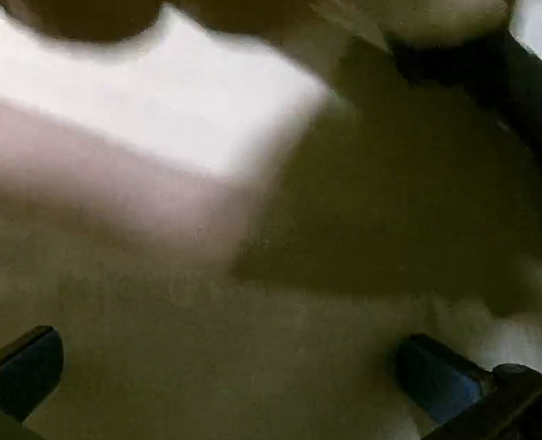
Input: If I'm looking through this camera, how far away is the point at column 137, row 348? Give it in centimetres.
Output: 15.0 centimetres
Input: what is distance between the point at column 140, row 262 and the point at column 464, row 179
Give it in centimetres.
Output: 11.6 centimetres
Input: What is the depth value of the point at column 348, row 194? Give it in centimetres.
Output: 17.9 centimetres
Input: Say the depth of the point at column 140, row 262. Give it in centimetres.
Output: 16.5 centimetres
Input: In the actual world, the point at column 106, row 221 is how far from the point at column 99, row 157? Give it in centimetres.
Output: 3.1 centimetres
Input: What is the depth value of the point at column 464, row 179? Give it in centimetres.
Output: 18.0 centimetres
